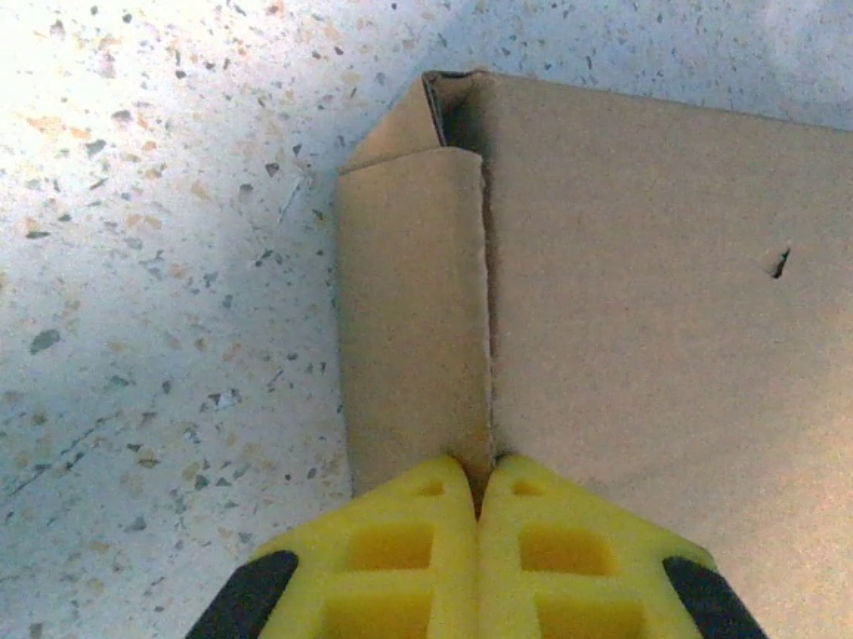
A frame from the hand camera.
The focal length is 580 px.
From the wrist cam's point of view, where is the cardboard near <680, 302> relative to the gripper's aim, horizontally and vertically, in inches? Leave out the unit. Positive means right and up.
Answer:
1.6, 0.7
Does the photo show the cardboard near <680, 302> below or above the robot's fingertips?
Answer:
above
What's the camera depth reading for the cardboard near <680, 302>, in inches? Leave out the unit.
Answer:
4.5
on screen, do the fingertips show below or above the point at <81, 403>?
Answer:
below
